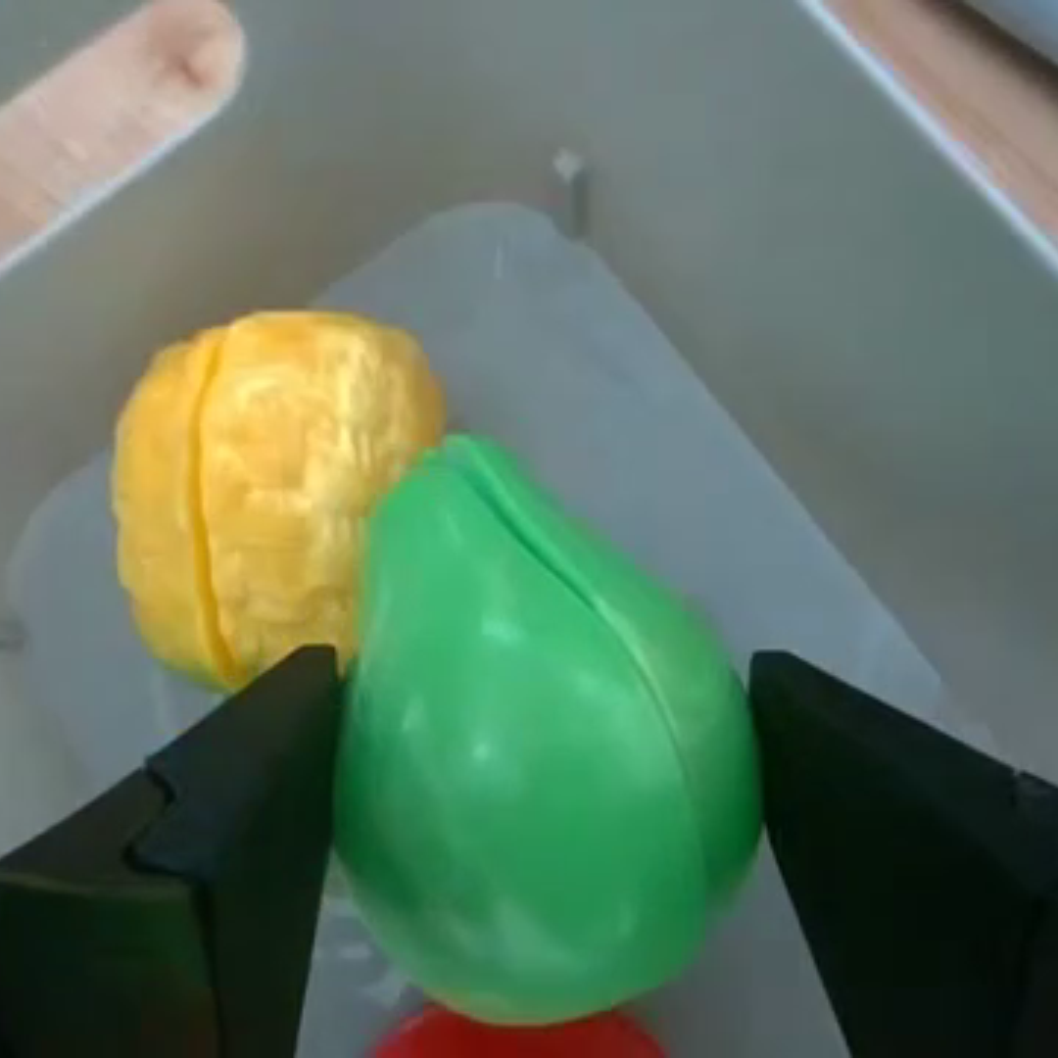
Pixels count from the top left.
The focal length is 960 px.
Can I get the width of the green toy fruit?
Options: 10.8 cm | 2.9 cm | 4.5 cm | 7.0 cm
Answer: 4.5 cm
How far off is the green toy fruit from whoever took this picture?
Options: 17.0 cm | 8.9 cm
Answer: 8.9 cm
